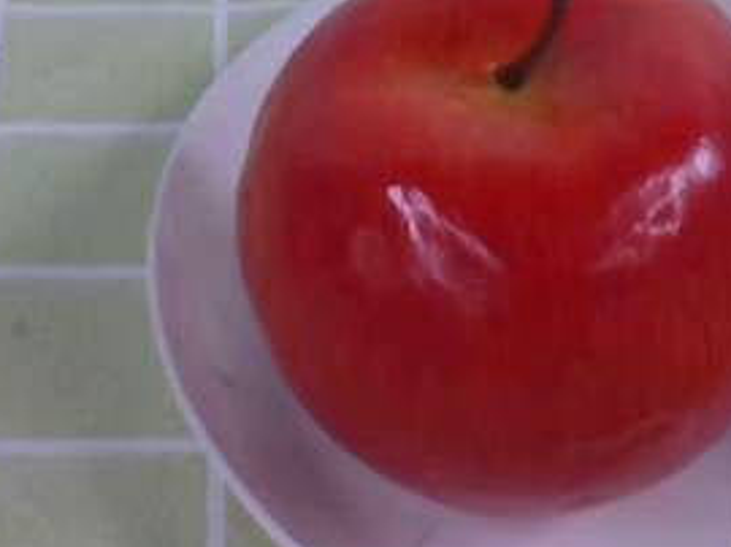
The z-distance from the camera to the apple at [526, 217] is 20.8 centimeters.
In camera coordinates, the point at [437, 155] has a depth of 21.1 centimeters.
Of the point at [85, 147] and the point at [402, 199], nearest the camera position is the point at [402, 199].
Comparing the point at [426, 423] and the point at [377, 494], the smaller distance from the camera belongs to the point at [426, 423].
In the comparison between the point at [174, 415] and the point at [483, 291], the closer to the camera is the point at [483, 291].
